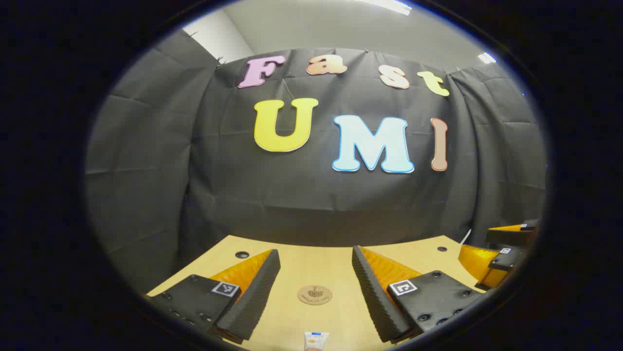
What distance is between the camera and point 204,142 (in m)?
0.753

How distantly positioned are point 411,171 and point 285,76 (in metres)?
0.966

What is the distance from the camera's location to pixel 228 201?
735mm

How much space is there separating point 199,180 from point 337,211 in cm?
80.1

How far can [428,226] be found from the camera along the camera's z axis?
68.8 cm

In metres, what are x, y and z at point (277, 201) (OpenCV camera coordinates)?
(-0.175, 0.122, 0.729)

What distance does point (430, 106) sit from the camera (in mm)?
675

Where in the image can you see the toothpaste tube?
[317,341]

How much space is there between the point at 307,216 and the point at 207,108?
100.0cm

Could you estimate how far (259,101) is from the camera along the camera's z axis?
2.506ft

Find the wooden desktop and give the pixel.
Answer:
(320, 263)

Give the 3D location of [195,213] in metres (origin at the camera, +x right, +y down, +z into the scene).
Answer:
(-0.722, 0.236, 0.732)

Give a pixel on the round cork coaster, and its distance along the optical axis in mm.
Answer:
(314,294), 323 mm

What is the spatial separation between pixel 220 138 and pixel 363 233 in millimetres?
967

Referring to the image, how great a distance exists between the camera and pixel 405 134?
2.286ft

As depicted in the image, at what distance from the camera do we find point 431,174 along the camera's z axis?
69.1cm

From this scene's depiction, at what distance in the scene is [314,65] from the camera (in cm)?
76.5
